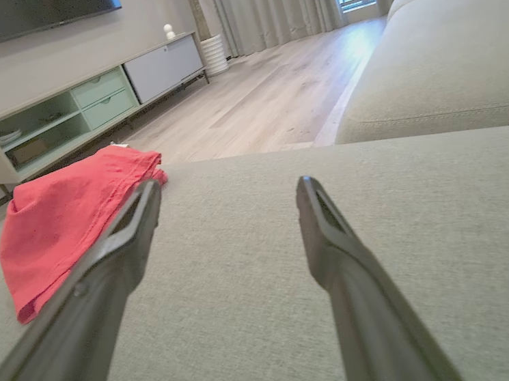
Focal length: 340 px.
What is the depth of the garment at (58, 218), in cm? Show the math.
Actual size ≈ 21.9 cm
Opposite edges: (3, 275), (128, 146)
Size in pixels = √((128 - 3)² + (275 - 146)²) = 180 px
Distance from the camera = focal length × actual size / size in pixels = 340 × 21.9 / 180 = 41.4 cm
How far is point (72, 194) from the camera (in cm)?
40.3
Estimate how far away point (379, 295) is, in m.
0.067
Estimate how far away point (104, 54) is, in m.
2.693
